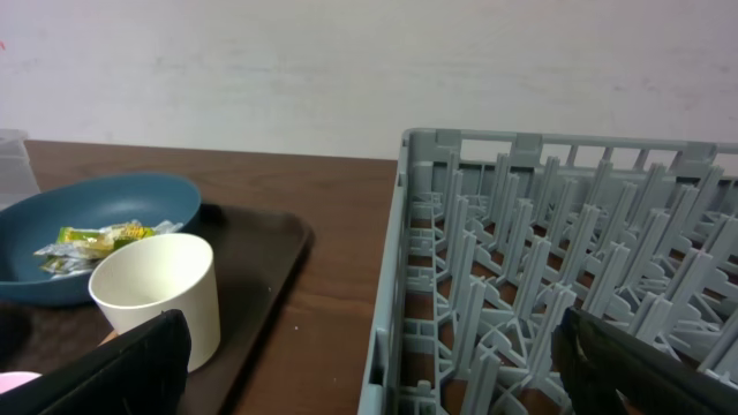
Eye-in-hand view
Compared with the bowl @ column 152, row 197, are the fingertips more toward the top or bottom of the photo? bottom
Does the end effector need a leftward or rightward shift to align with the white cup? left
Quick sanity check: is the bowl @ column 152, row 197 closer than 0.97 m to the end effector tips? yes
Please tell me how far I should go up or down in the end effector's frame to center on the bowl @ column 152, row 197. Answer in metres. 0.105 m down
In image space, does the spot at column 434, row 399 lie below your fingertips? yes
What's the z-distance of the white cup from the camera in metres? 0.277 m
